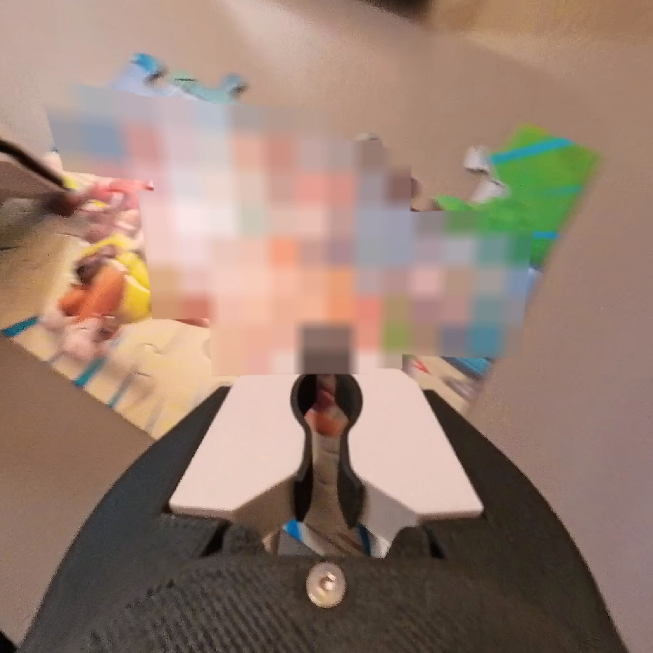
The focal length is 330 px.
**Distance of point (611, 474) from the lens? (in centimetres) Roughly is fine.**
13 centimeters

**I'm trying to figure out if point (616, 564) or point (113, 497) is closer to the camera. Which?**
point (113, 497)

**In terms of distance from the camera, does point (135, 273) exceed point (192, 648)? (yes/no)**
yes

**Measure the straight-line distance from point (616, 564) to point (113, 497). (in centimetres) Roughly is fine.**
17 centimeters

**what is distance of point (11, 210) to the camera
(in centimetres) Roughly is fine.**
19 centimeters

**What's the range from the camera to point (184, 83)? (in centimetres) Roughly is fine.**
21 centimeters

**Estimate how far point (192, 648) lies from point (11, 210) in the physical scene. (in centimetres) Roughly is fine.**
24 centimeters

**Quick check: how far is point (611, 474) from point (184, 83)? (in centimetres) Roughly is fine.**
30 centimeters

